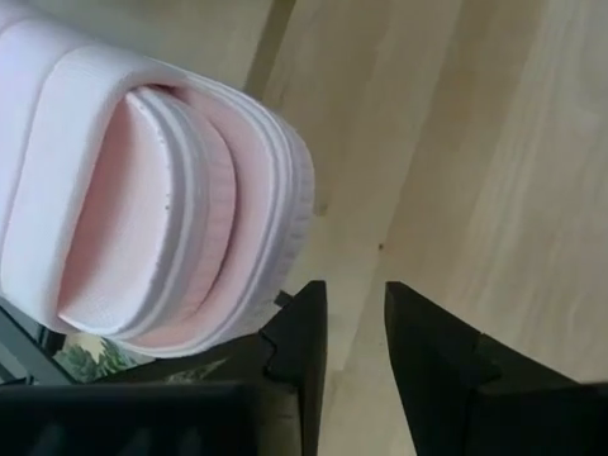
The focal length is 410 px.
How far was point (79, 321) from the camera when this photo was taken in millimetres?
119

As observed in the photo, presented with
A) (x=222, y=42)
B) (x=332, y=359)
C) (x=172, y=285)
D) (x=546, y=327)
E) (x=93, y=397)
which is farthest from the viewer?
(x=332, y=359)

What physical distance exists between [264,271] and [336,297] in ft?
0.604

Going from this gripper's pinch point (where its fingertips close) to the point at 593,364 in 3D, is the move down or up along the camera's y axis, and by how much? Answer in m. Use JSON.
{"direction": "down", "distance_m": 0.052}

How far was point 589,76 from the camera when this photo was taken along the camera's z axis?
216 mm

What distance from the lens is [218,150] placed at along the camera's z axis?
0.110 metres

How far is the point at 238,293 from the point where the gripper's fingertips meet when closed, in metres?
0.032

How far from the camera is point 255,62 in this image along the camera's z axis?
0.147m

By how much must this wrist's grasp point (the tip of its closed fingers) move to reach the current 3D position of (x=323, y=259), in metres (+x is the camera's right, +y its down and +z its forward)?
(-0.001, 0.002, 0.184)

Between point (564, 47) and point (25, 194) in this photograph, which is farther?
point (564, 47)

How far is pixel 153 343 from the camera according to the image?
0.122m

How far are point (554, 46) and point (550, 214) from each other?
0.315 feet

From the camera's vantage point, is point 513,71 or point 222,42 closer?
point 222,42

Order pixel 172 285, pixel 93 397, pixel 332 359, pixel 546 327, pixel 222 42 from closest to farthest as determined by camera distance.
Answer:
pixel 93 397
pixel 172 285
pixel 222 42
pixel 546 327
pixel 332 359

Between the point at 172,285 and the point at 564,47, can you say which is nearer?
the point at 172,285

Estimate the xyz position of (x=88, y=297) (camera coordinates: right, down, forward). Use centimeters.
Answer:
(-6.0, 1.9, 11.7)

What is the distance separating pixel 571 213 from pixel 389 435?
17.4 cm

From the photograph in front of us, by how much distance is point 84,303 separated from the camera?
4.62 inches

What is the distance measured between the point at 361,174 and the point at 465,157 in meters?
0.069

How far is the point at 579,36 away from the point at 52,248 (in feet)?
0.885

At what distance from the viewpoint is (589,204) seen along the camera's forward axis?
0.698 ft

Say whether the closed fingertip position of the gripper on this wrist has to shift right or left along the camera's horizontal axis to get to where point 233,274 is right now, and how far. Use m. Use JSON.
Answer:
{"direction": "left", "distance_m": 0.033}

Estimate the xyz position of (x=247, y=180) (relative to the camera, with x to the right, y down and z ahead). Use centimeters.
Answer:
(-1.5, -1.2, 10.9)

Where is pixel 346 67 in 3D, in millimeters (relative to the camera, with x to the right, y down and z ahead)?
(30, -114, 291)

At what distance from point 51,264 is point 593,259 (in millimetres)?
244

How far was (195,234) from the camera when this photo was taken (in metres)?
0.105

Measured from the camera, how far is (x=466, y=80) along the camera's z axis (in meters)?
0.249
